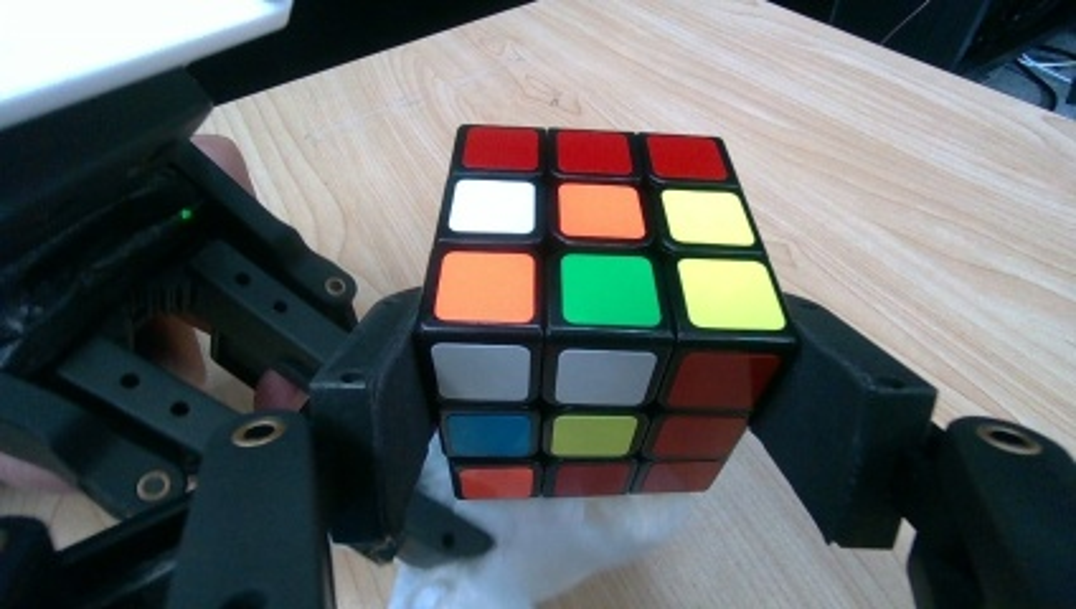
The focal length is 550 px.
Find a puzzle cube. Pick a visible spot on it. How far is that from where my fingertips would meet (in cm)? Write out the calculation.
Where the fingertips would meet: at (580, 336), depth ≈ 11.2 cm
Puzzle cube: at (607, 338), depth ≈ 7.0 cm
Forward = object depth − fingertip depth = 7.0 − 11.2 = -4.2 cm
Right of the fingertips ≈ 0.0 cm
Down from the fingertips ≈ -0.2 cm
Distance = √(forward² + right² + down²) = √((-4.2)² + 0.0² + (-0.2)²) = 4.2 cm
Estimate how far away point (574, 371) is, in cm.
7.5
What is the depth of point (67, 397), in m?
0.10
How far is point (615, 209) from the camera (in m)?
0.08
